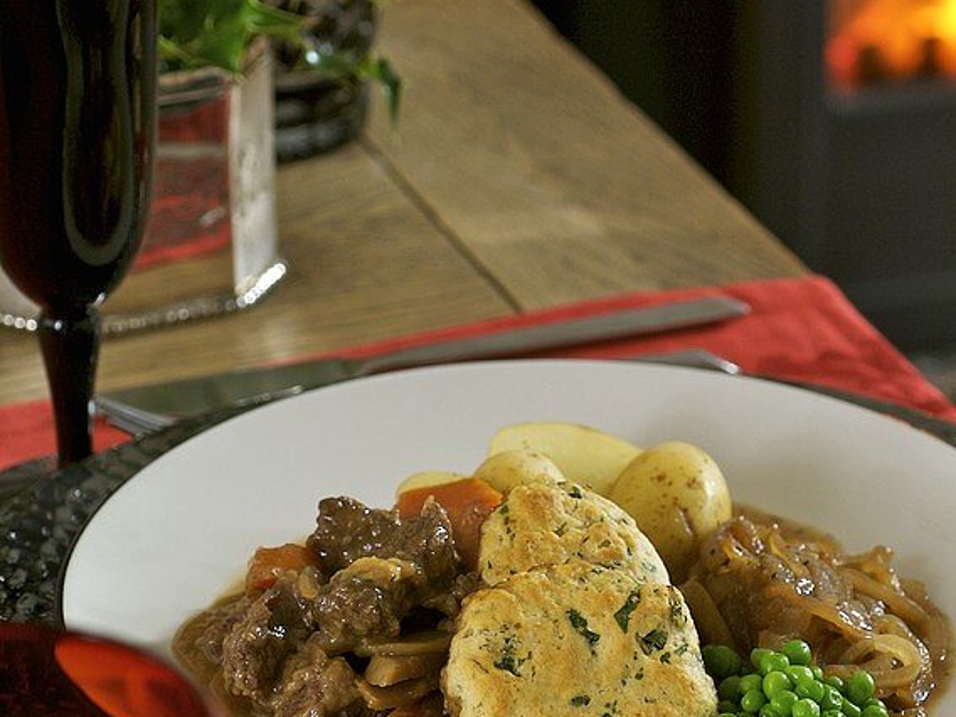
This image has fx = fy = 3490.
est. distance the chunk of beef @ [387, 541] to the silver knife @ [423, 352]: 20.3 centimeters
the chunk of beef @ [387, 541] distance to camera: 87.0 centimeters
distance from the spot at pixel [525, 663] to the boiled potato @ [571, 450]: 13.1 centimeters
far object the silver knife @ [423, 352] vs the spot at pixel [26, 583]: the silver knife @ [423, 352]
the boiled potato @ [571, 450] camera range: 94.9 centimeters
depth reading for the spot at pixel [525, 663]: 82.6 centimeters
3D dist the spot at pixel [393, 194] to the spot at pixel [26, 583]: 34.9 centimeters
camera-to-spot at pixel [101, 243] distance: 95.4 centimeters
